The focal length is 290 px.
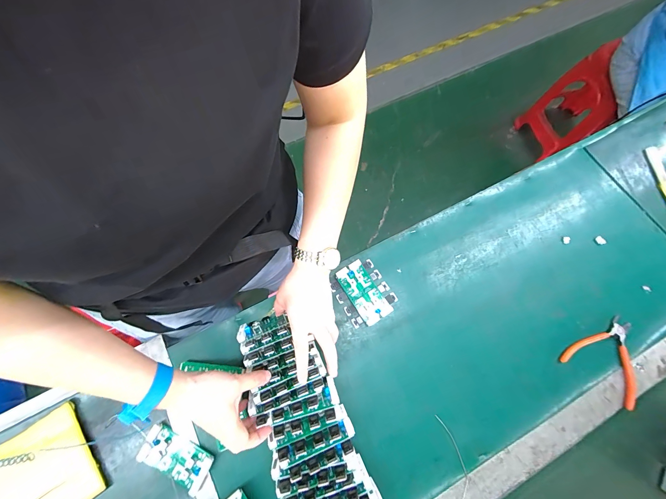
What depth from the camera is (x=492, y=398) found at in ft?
1.555

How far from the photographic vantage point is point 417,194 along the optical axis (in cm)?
144.4

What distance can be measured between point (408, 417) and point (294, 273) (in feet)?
1.011

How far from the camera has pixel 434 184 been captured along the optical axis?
1.457m

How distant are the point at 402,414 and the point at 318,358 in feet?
0.585

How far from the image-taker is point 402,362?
1.633 ft

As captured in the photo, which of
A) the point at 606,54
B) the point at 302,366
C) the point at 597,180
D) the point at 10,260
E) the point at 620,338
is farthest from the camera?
the point at 606,54

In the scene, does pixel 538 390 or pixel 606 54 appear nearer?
pixel 538 390

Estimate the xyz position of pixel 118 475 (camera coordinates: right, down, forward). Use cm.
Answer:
(-32.5, 34.1, 43.7)

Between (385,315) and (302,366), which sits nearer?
(302,366)

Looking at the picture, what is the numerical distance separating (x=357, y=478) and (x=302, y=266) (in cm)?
29.6

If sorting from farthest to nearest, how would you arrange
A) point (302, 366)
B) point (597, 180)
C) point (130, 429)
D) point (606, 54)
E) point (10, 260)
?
point (606, 54) → point (597, 180) → point (130, 429) → point (302, 366) → point (10, 260)

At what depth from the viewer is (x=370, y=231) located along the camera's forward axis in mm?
1392

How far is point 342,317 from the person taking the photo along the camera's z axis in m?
0.514

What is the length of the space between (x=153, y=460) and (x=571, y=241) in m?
0.828

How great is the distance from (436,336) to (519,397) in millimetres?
157

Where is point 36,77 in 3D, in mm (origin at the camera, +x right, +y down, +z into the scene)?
(-117, -68, 114)

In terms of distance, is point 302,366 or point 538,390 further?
point 538,390

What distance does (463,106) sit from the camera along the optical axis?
2.034 m

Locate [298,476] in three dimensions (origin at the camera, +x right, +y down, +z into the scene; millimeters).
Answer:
(-45, 295, 377)

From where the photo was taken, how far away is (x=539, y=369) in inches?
19.37

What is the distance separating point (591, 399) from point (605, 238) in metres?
0.307

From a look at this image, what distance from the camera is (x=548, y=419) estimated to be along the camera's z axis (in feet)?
1.552
